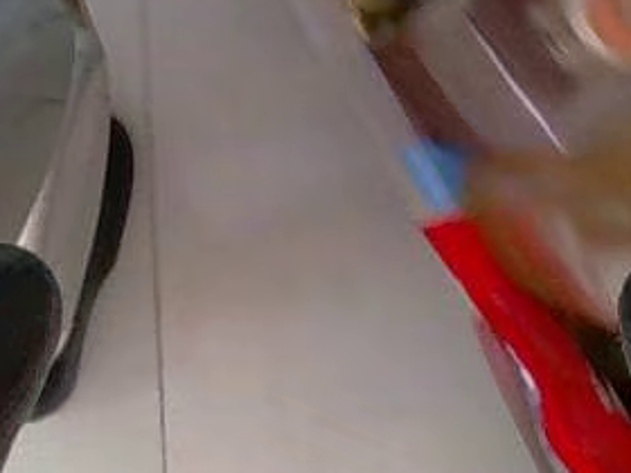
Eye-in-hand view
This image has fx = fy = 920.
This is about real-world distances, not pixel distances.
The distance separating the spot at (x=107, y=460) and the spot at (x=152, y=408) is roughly 45 mm.
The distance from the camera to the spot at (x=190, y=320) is 594 mm.
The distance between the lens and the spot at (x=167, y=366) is 594 mm.
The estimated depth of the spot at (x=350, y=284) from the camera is 602 mm.
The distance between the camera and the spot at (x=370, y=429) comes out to 608 mm.
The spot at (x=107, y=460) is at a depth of 594 mm.
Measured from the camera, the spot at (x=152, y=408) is 595 mm away.
